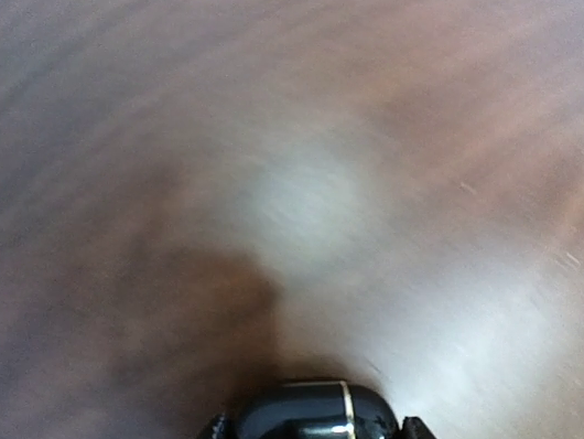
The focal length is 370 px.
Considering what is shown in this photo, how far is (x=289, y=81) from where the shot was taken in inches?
4.26

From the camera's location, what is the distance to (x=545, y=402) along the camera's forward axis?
0.331 ft

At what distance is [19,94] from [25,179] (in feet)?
0.11

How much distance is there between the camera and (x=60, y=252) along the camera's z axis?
9.7 centimetres

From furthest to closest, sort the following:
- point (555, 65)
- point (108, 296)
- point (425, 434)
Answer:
point (555, 65) → point (108, 296) → point (425, 434)

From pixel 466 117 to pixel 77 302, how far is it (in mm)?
135

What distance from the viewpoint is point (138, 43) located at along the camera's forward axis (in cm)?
10.7

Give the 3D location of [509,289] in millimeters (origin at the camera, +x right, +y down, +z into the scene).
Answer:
(71, 22, 105)

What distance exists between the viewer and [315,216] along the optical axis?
0.339 ft

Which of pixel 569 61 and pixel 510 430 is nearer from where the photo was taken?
pixel 510 430

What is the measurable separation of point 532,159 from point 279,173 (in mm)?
89

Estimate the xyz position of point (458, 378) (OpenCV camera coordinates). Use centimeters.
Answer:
(5.2, 4.9, 10.0)

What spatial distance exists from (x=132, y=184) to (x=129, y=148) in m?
0.01

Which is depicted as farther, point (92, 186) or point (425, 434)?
point (92, 186)

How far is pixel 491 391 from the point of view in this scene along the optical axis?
0.329 ft

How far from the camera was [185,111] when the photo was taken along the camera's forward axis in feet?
0.34

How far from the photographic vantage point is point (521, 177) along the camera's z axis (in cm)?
11.0

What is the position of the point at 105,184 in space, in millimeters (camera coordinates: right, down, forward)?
(-55, -11, 101)

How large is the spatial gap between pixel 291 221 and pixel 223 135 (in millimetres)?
32

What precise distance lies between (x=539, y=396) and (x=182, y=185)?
13.9 cm

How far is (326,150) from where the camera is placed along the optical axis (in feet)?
0.35

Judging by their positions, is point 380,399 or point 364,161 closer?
point 380,399

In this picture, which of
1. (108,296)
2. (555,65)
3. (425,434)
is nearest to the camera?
(425,434)
